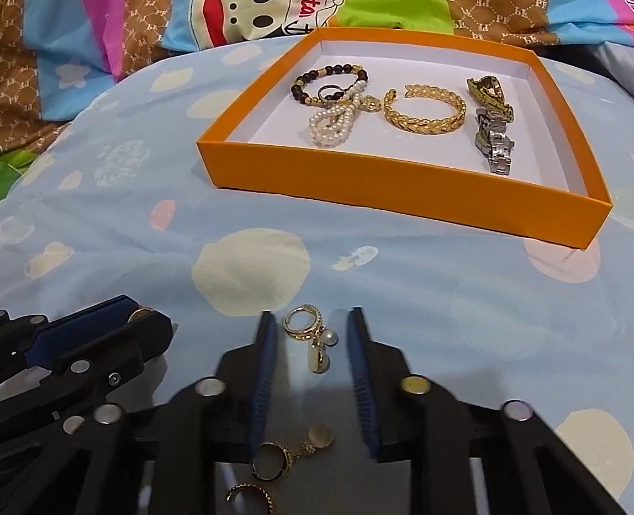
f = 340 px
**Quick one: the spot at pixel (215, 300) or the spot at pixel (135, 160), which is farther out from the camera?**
spot at pixel (135, 160)

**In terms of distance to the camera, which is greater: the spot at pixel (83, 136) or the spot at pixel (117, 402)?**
spot at pixel (83, 136)

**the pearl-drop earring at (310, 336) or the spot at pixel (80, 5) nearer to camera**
pearl-drop earring at (310, 336)

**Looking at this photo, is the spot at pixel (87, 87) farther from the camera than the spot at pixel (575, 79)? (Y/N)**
Y.

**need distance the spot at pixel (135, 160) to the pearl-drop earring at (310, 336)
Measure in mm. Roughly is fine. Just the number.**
193

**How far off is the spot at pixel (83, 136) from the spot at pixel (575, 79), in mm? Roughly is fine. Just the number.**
519

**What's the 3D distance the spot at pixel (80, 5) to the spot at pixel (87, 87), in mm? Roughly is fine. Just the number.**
160

